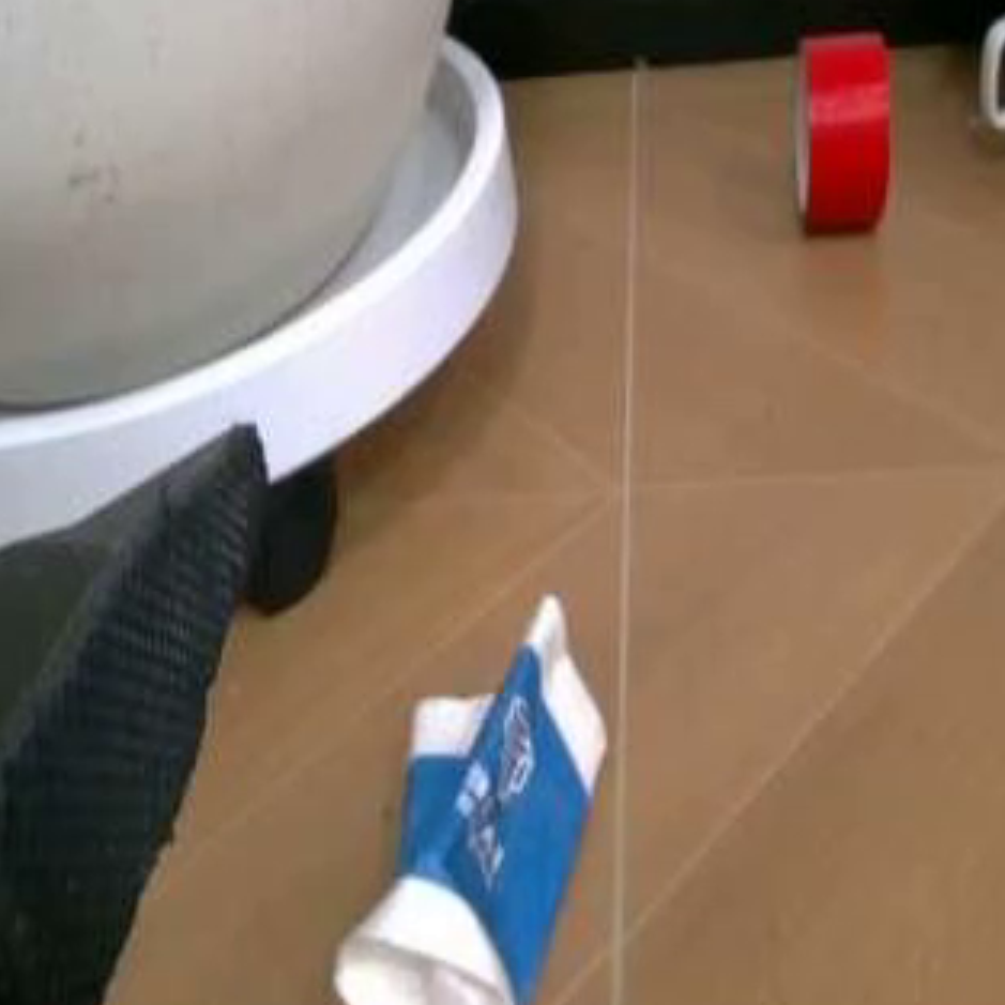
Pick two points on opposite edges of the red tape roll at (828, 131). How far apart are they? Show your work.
Real span ~ 5.3 cm
Edge pixels: (797, 131), (887, 131)
Span in pixels = 887 - 797 = 90 px
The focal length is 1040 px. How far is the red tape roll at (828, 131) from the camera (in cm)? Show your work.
Depth = focal length * real span / span in pixels = 1040 * 5.3 / 90 = 61.2 cm
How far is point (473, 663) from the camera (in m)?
0.465
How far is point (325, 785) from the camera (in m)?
0.429
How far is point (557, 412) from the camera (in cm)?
57.9
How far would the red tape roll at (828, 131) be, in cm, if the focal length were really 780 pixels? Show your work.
Depth = focal length * real span / span in pixels = 780 * 5.3 / 90 = 45.9 cm
